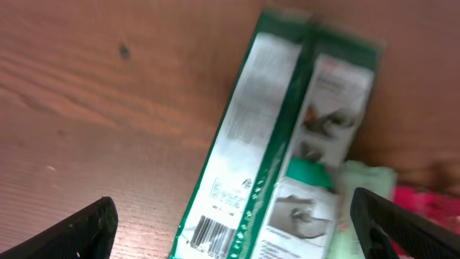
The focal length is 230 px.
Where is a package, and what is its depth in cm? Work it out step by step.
Pixel: (261, 215)
Edge pixels: (218, 129), (328, 172)
Span in the image = √((328 − 218)² + (172 − 129)²) = 118 px
Physical span ≈ 11.2 cm
Distance = focal length × physical span ÷ span in the image = 230 × 11.2 ÷ 118 = 21.8 cm
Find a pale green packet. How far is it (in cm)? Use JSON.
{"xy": [374, 178], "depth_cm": 23.1}
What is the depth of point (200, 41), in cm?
25.6
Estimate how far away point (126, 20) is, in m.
0.251
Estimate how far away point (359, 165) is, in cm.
23.6
